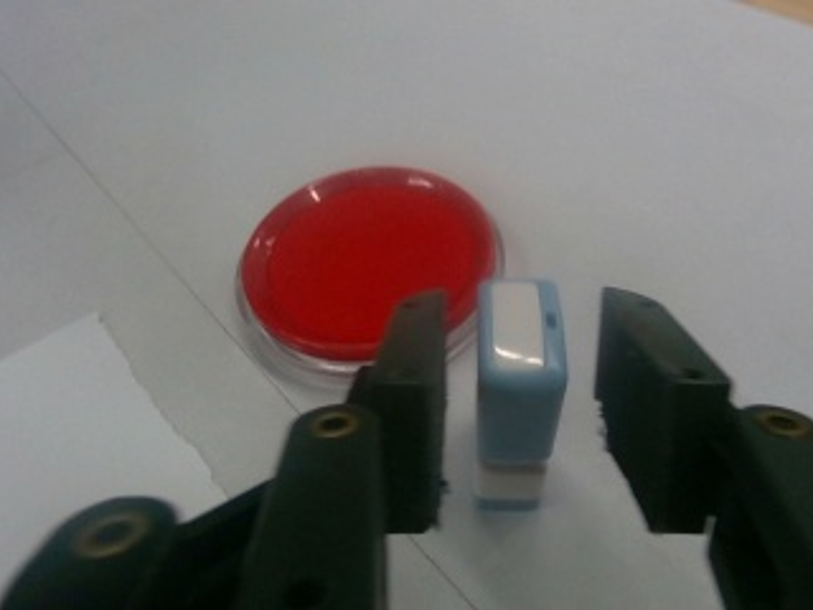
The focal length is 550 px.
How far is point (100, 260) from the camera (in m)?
0.187
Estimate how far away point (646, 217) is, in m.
0.192
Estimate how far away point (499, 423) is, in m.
0.091
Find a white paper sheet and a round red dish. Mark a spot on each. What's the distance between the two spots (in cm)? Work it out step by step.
White paper sheet: pixel (57, 438), depth ~ 14.7 cm
Round red dish: pixel (379, 235), depth ~ 17.3 cm
Offset in the image plane ~ 10.0 cm
Depth offset = 17.3 - 14.7 = 2.6 cm
Distance = sqrt(offset in the image plane**2 + depth offset**2) = sqrt(10.0**2 + 2.6**2) = 10.3 cm
